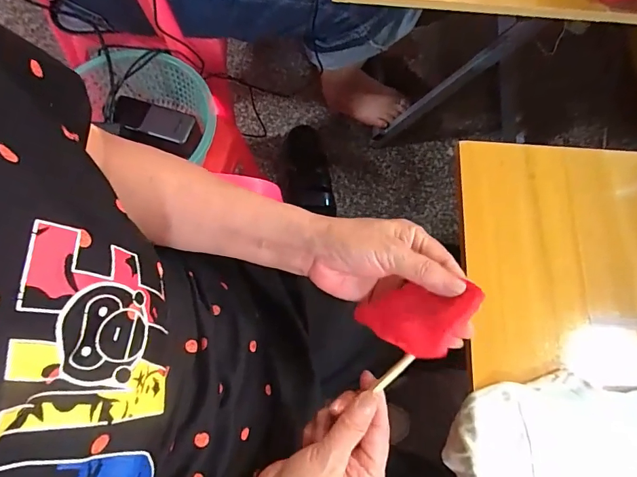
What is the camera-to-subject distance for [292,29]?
631 millimetres

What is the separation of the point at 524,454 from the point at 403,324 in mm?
160

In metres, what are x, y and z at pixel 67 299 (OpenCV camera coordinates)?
(-0.117, 0.029, 0.194)

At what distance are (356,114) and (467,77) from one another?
0.913ft

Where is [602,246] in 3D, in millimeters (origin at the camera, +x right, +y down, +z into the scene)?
(307, 8, 448)

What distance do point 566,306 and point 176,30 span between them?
0.656 m

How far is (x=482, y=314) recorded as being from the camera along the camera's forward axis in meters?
0.501

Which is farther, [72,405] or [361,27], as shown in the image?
[361,27]

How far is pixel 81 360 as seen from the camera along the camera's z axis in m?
0.201

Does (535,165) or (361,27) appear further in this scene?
(361,27)

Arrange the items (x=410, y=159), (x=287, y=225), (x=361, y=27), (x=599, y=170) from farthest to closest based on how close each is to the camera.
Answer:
(x=410, y=159), (x=361, y=27), (x=599, y=170), (x=287, y=225)

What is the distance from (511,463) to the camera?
341mm

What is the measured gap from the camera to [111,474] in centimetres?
21.0

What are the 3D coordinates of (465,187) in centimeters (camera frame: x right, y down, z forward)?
(16.4, -5.7, 46.5)

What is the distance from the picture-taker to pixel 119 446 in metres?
0.217

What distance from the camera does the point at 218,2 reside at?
59.3 cm

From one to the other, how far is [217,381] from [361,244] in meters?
0.154

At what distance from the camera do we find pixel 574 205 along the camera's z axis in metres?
0.442

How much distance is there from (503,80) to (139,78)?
0.645m

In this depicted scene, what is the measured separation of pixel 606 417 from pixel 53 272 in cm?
42.1

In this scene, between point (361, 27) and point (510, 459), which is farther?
point (361, 27)

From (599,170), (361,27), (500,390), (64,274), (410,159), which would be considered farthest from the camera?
(410,159)

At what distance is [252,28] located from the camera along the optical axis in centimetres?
64.6
